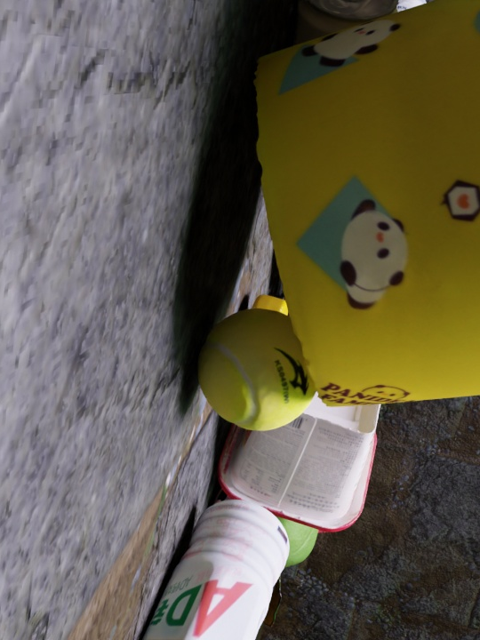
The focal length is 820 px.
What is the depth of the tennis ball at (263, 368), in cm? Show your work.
Opposite edges: (254, 306), (254, 430)
Physical size ≈ 6.7 cm
Size in pixels = 430 - 306 = 124 px
Depth = focal length * physical size / size in pixels = 820 * 6.7 / 124 = 44.3 cm
